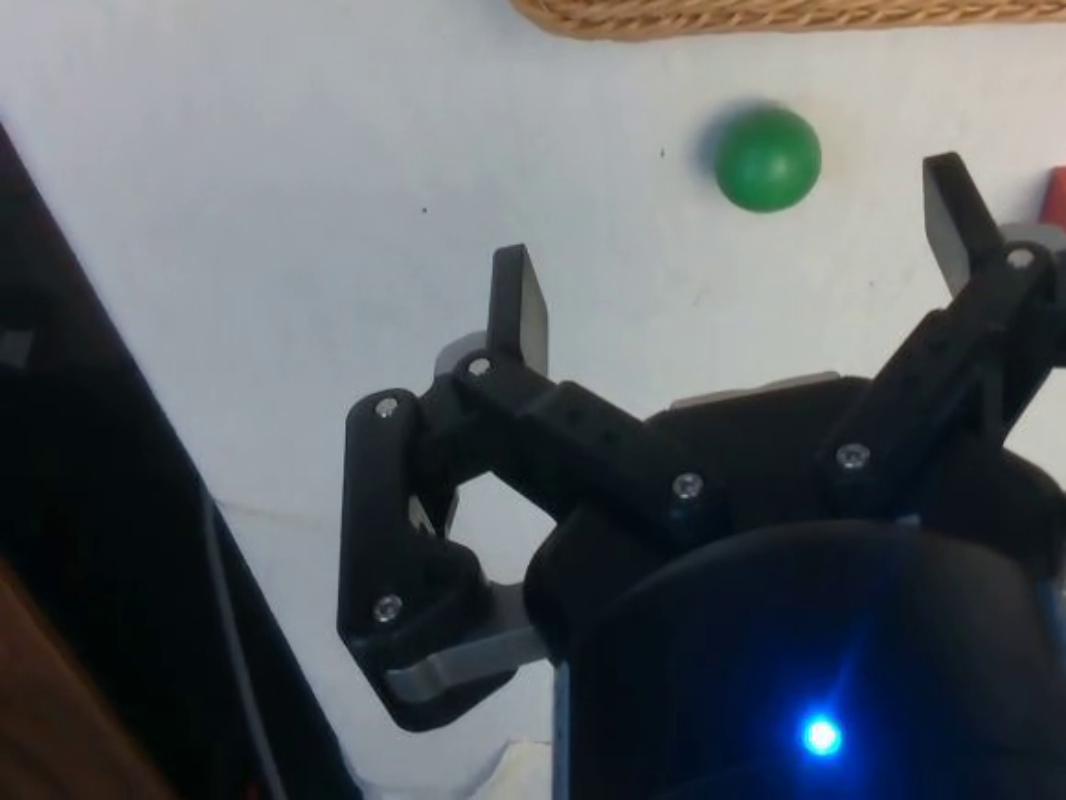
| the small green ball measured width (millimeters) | 42 |
